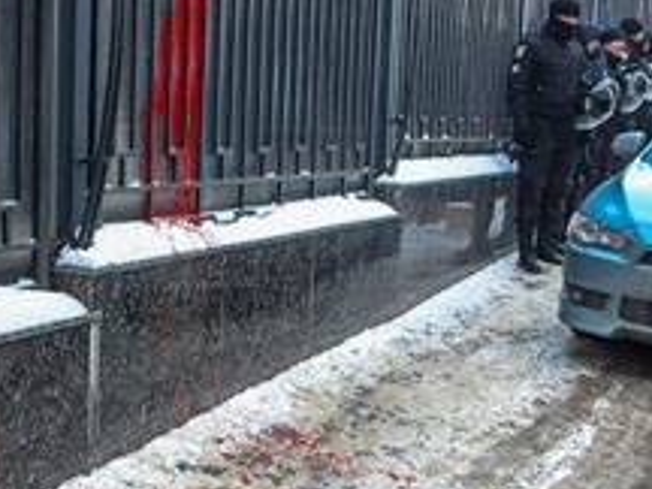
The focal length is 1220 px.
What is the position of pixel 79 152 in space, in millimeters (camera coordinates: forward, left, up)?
(4416, 903, 341)

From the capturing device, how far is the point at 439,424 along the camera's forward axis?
18.4ft

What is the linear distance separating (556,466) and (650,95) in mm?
9134

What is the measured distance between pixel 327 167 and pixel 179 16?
6.56 feet

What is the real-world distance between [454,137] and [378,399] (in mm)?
4361

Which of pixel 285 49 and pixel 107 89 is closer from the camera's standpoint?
pixel 107 89

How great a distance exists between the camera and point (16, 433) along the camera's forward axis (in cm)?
385

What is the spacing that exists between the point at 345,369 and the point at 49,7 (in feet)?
9.27

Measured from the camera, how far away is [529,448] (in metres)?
5.37

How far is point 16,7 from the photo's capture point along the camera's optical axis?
409cm

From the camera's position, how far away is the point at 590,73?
37.0ft

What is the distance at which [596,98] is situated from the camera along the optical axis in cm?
1119

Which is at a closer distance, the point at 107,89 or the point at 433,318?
the point at 107,89

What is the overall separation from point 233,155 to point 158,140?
764 millimetres

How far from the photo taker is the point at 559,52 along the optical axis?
32.6 feet

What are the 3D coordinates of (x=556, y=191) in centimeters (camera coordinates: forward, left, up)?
(1055, -186, 43)

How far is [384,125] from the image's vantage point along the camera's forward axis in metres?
7.84

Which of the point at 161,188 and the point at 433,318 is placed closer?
the point at 161,188

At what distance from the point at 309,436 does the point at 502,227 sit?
19.4 ft

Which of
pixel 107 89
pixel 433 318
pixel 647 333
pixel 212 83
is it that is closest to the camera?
pixel 107 89

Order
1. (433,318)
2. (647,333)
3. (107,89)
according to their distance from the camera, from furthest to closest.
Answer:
(433,318) > (647,333) > (107,89)

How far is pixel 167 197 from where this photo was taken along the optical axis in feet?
17.1

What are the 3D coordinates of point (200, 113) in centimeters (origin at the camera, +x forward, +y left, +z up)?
(546, 56, 59)
